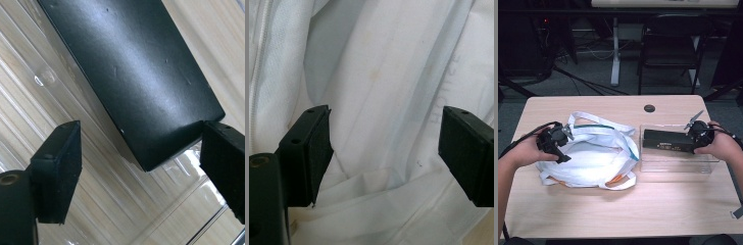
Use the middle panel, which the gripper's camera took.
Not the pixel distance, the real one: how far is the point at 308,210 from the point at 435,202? 9.2 cm
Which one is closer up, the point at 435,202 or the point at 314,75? the point at 435,202
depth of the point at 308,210 16.4 cm
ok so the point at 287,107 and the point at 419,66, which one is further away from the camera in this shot the point at 419,66
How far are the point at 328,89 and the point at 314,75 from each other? 1.7 cm
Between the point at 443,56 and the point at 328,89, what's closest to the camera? the point at 443,56
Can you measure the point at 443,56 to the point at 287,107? 11.9 cm
